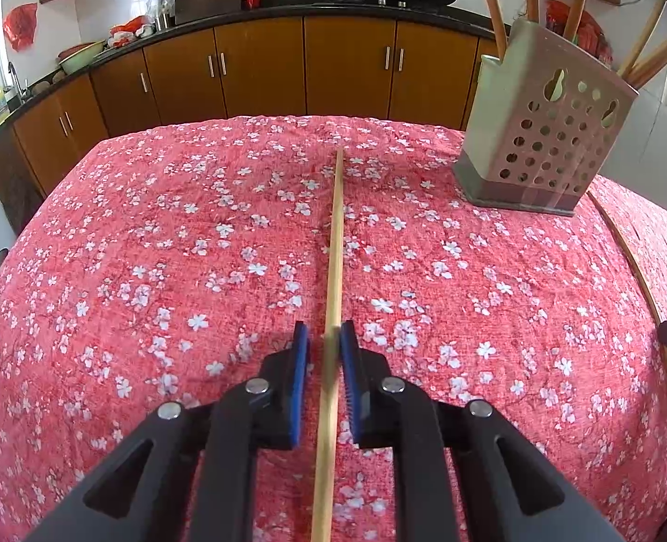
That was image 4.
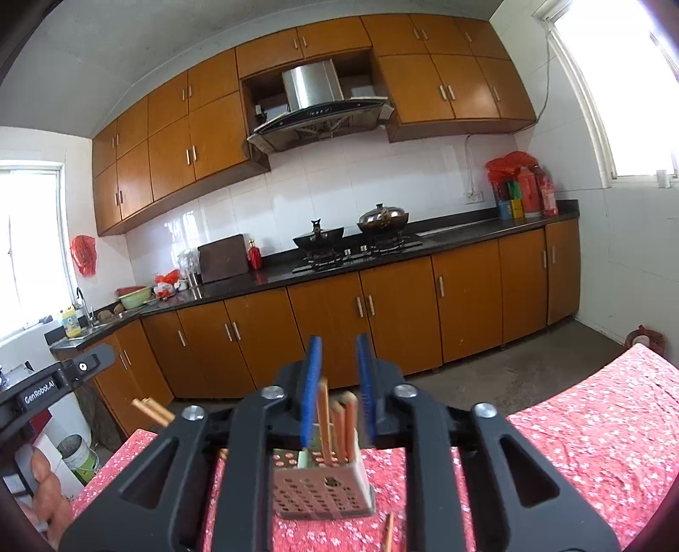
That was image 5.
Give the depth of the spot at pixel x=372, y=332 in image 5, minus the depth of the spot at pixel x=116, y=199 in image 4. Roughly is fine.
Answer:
1144 millimeters
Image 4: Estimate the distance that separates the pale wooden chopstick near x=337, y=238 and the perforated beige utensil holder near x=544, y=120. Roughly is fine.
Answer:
159 millimeters
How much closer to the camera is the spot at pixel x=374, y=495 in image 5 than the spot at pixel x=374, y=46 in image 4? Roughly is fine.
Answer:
628 millimeters
